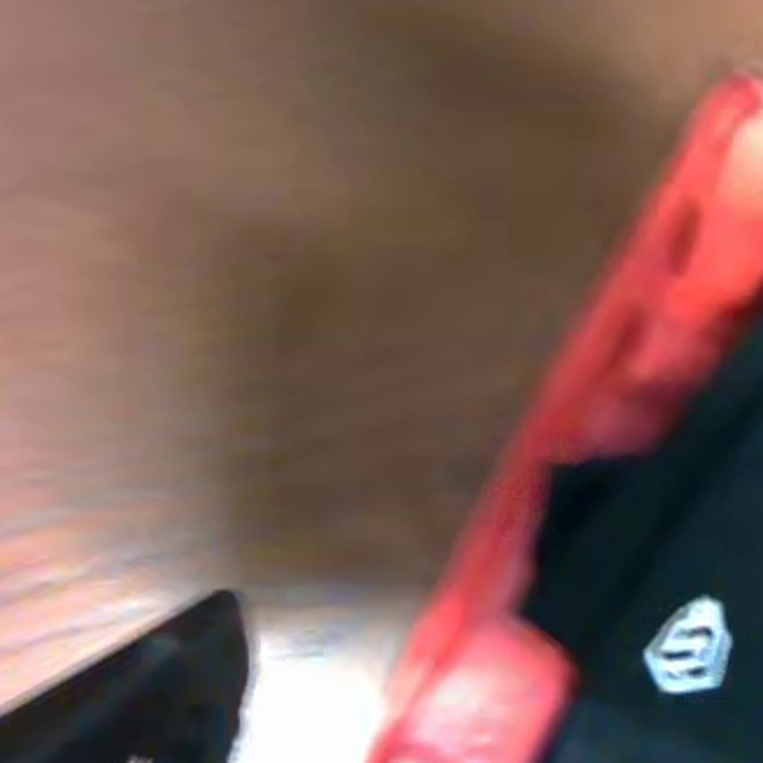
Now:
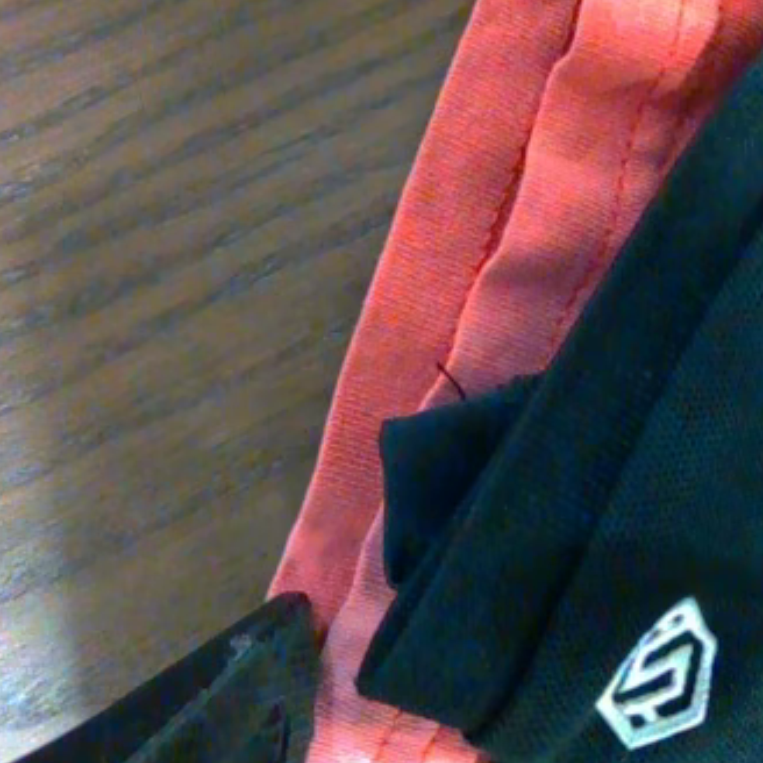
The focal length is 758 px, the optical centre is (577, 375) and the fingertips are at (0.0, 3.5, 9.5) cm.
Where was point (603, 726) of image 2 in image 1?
[647, 672]
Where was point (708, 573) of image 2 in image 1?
[727, 586]
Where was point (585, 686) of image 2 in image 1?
[637, 642]
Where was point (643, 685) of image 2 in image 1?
[674, 652]
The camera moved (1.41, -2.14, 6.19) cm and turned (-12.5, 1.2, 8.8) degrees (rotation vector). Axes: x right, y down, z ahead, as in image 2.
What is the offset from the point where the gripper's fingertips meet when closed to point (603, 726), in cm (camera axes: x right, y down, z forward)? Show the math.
Same point in image 1: (647, 672)
Lens distortion: small
With the camera's turn undone = (647, 672) rotated by (12.5, -1.2, -8.8) degrees = (657, 482)
Disparity in y = 482 - 726 = -244 px
Pixels from centre = 482 - 375 = 107 px
Depth = (focal length × move down - pixels from centre × move ahead) / disparity = (758 × (-2.14) - 107 × 6.19) / (-244) = (-1622.12 - 662.33) / (-244) = -2284.45 / (-244) = 9.4 cm
Right of the camera = (x - centre x) × depth / focal length = (603 - 577) × 9.4 / 758 = 0.3 cm
Down from the camera = (y - centre y) × depth / focal length = (726 - 375) × 9.4 / 758 = 4.4 cm
From the fingertips = (right, down, depth) - fingertips = (0.3, 4.4, 9.4) - (0.0, 3.5, 9.5) = (0.3, 0.9, -0.1) cm
Between the fingers? yes
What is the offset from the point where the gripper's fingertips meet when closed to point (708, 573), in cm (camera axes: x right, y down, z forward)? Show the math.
Same point in image 1: (727, 586)
Lens distortion: small
With the camera's turn undone = (727, 586) rotated by (12.5, -1.2, -8.8) degrees = (723, 393)
Disparity in y = 393 - 573 = -180 px
Pixels from centre = 393 - 375 = 18 px
Depth = (focal length × move down - pixels from centre × move ahead) / disparity = (758 × (-2.14) - 18 × 6.19) / (-180) = (-1622.12 - 111.42) / (-180) = -1733.54 / (-180) = 9.6 cm
Right of the camera = (x - centre x) × depth / focal length = (708 - 577) × 9.6 / 758 = 1.7 cm
Down from the camera = (y - centre y) × depth / focal length = (573 - 375) × 9.6 / 758 = 2.5 cm
From the fingertips = (right, down, depth) - fingertips = (1.7, 2.5, 9.6) - (0.0, 3.5, 9.5) = (1.7, -1.0, 0.1) cm
Between the fingers? maybe
